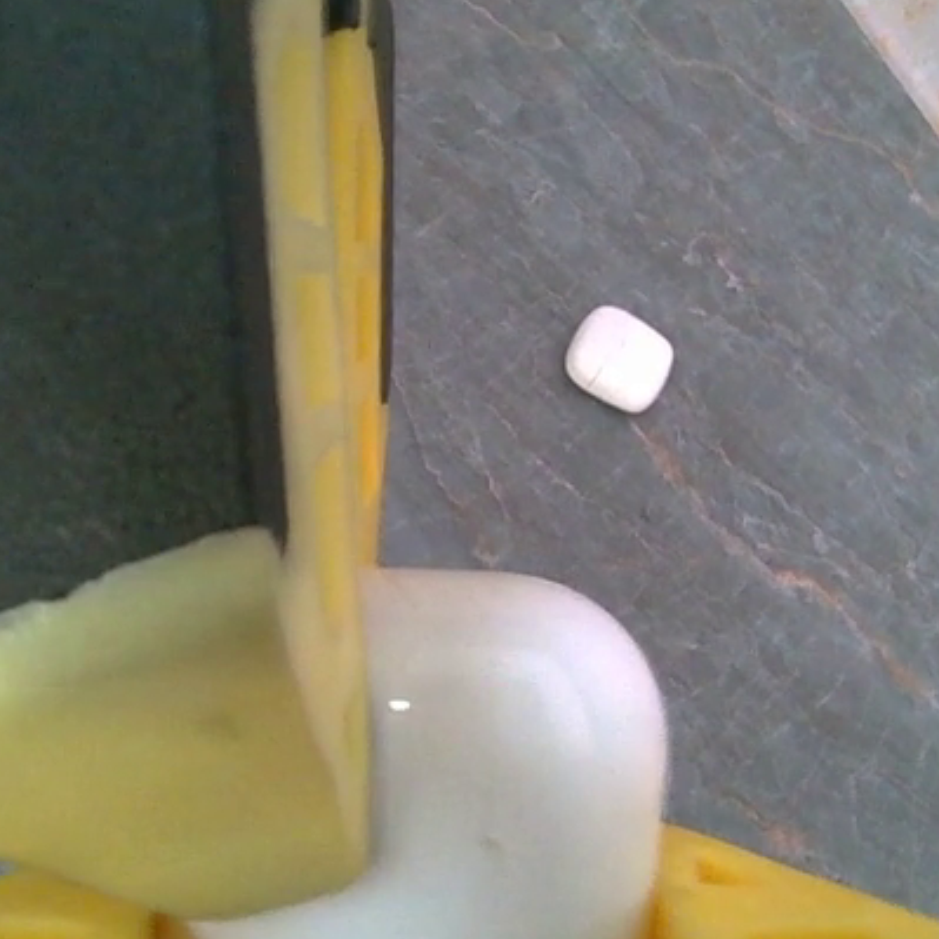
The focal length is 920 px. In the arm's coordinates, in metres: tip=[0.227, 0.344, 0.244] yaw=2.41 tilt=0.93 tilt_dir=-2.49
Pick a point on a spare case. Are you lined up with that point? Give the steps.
Spare case: at (617, 361)
Going straight down, the gripper lands at: (417, 874)
Gap right in the picture ≈ 0.142 m
Gap up in the picture ≈ 0.234 m
Picture right, in the arm's axes = (cos(yaw), sin(yaw)) = (cos(2.41), sin(2.41)) = (-0.744, 0.668)
Picture up, in the arm's axes = (-sin(yaw), cos(yaw)) = (-0.668, -0.744)
Move = gap right · picture right + gap up · picture up = 0.142 · (-0.744, 0.668) + 0.234 · (-0.668, -0.744) = (-0.262, -0.079) m
Target = tip + move = (0.227, 0.344) + (-0.262, -0.079) = (-0.035, 0.265) m
Distance to move = √((-0.262)² + (-0.079)²) = 0.274 m
Lined up (within 0.02 m)? 0.274 ≥ 0.02, so no
